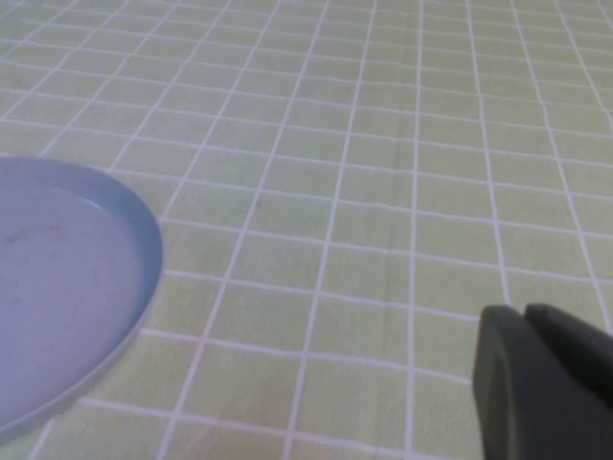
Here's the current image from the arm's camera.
Checking the spot at 144,125 against the spot at 305,354, the farther from the camera turns out to be the spot at 144,125.
Measured from the camera, the grey-blue plate at pixel 57,269 is 0.295 m away.
The distance from the camera to the spot at 419,22 is 0.567 m.
In this image, the depth of the spot at 74,35 is roughly 0.507 m.
Of the spot at 28,95 and the spot at 28,175, the camera is farther from the spot at 28,95.
The range from the camera to the spot at 125,249 is 0.307 m.
The distance of the grey-blue plate at pixel 57,269 from the spot at 419,22 is about 0.425 m.
